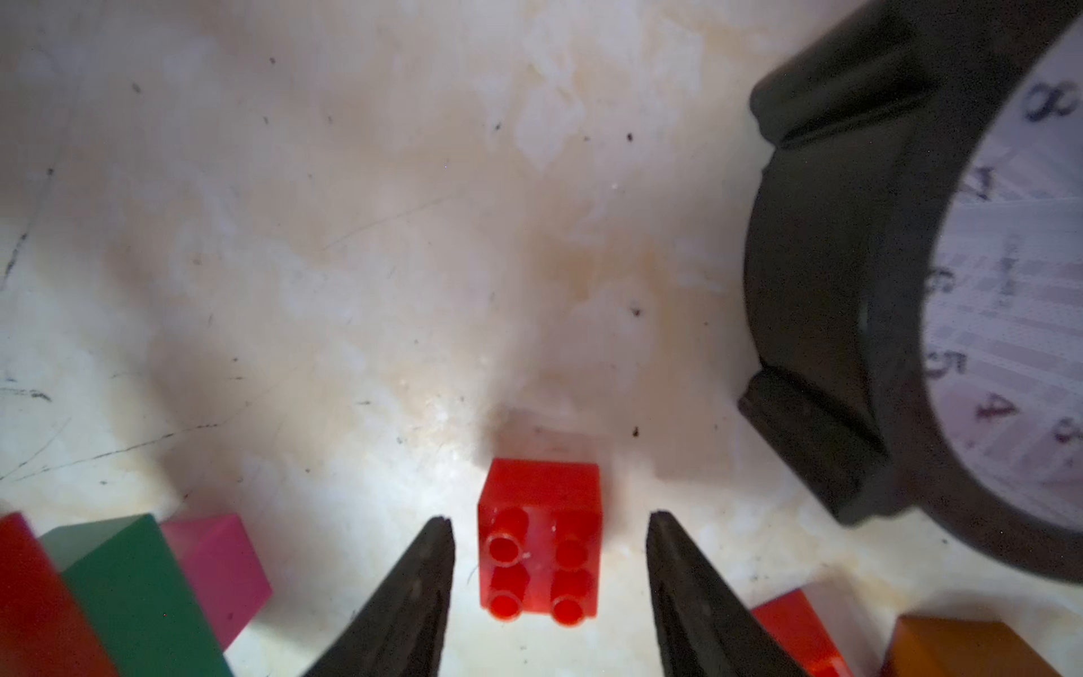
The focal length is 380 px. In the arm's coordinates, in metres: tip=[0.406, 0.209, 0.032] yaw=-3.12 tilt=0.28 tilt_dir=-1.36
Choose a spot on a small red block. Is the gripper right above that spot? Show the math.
Small red block: at (787, 616)
Where the gripper would land: (546, 550)
Gap right in the image ≈ 0.070 m
Gap up in the image ≈ -0.030 m
Image right, in the arm's axes = (cos(yaw), sin(yaw)) = (cos(-3.12), sin(-3.12)) = (-1.000, -0.022)
Image up, in the arm's axes = (-sin(yaw), cos(yaw)) = (0.022, -1.000)
Move = gap right × image right + gap up × image up = 0.070 × (-1.000, -0.022) + (-0.030) × (0.022, -1.000) = (-0.071, 0.028) m
New position = tip + move = (0.406, 0.209) + (-0.071, 0.028) = (0.335, 0.237) m
Distance to move = √((-0.071)² + 0.028²) = 0.076 m
Lined up (within 0.02 m)? 0.076 ≥ 0.02, so no
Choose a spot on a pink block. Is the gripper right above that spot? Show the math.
Pink block: at (212, 548)
Where the gripper would land: (546, 550)
Gap right in the image ≈ -0.104 m
Gap up in the image ≈ -0.016 m
Image right, in the arm's axes = (cos(yaw), sin(yaw)) = (cos(-3.12), sin(-3.12)) = (-1.000, -0.022)
Image up, in the arm's axes = (-sin(yaw), cos(yaw)) = (0.022, -1.000)
Move = gap right × image right + gap up × image up = -0.104 × (-1.000, -0.022) + (-0.016) × (0.022, -1.000) = (0.104, 0.018) m
New position = tip + move = (0.406, 0.209) + (0.104, 0.018) = (0.510, 0.227) m
Distance to move = √(0.104² + 0.018²) = 0.106 m
Lined up (within 0.02 m)? 0.106 ≥ 0.02, so no
